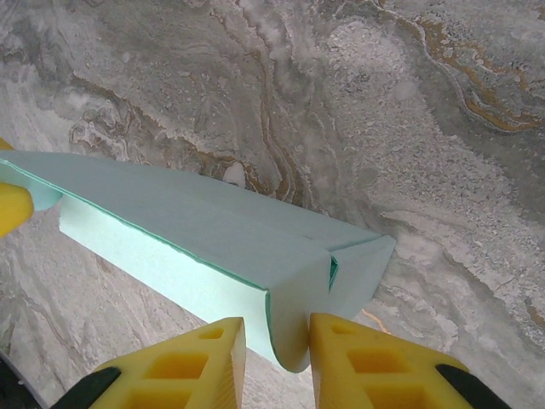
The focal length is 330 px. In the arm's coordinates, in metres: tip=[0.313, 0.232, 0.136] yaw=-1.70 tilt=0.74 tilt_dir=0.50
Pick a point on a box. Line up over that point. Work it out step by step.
Box: pixel (196, 226)
Spot straight below the gripper: (277, 330)
Gap right in the image ≈ -0.036 m
Gap up in the image ≈ 0.032 m
Image right, in the arm's axes = (cos(yaw), sin(yaw)) = (cos(-1.70), sin(-1.70)) = (-0.129, -0.992)
Image up, in the arm's axes = (-sin(yaw), cos(yaw)) = (0.992, -0.129)
Move = gap right · image right + gap up · image up = -0.036 · (-0.129, -0.992) + 0.032 · (0.992, -0.129) = (0.036, 0.032) m
Goal = tip + move = (0.313, 0.232) + (0.036, 0.032) = (0.349, 0.264) m
Length of the move = √(0.036² + 0.032²) = 0.048 m
Lined up to begin with (within 0.02 m)? 0.048 ≥ 0.02, so no
